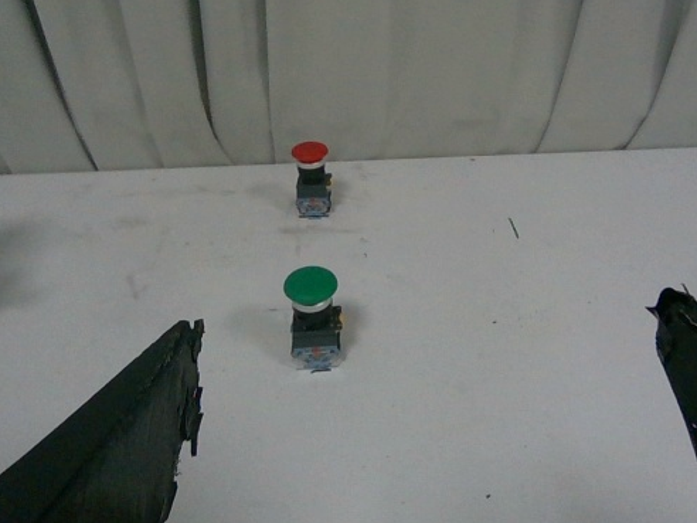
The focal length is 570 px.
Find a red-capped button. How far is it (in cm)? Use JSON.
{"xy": [310, 150], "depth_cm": 58.3}
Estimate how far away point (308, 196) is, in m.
0.594
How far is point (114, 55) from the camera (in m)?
0.621
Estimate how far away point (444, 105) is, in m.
0.668
